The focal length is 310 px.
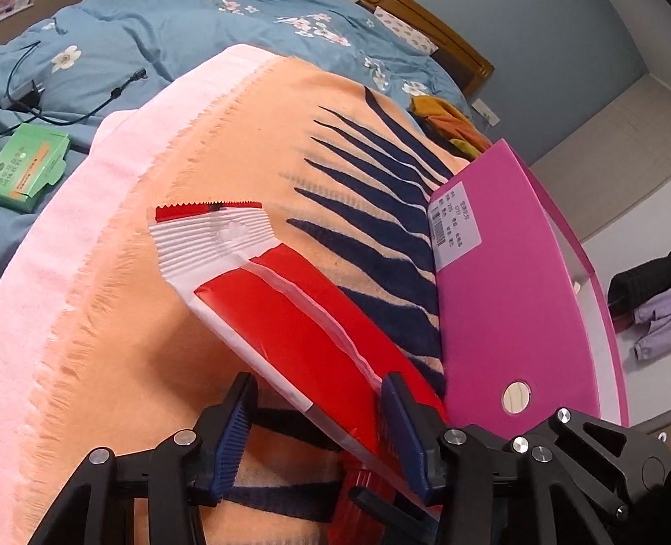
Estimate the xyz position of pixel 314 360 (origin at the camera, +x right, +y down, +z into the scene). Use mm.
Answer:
(-7, 29, 99)

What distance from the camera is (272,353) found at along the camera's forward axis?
0.09 metres

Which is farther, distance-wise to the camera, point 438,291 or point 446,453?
point 438,291

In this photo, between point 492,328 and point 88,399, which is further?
point 492,328

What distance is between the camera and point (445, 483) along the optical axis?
0.06 meters

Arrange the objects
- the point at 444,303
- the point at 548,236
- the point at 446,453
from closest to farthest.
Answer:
the point at 446,453 → the point at 548,236 → the point at 444,303

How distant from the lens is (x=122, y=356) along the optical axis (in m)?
0.10

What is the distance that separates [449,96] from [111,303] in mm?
1667

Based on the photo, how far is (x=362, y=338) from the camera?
12.7 centimetres

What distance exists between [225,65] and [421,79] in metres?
1.33

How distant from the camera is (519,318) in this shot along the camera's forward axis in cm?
16.0

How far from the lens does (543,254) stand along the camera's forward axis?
158mm

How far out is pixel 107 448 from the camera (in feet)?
0.19

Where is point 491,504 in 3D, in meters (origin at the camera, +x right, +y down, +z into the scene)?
(0.036, 0.050, 0.046)

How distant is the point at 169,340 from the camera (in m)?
0.11

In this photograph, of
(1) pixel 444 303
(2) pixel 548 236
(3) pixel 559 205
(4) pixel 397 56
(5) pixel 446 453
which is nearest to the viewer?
(5) pixel 446 453

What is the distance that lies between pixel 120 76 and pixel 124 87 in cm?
2.6

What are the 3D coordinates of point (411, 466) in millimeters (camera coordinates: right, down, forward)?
(22, 54, 71)

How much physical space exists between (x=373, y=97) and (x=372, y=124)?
3.09 inches

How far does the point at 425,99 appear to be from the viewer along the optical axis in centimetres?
89.5

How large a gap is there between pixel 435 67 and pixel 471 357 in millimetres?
1699

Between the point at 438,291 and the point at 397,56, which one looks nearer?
the point at 438,291

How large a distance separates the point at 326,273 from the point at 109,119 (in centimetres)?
37.9
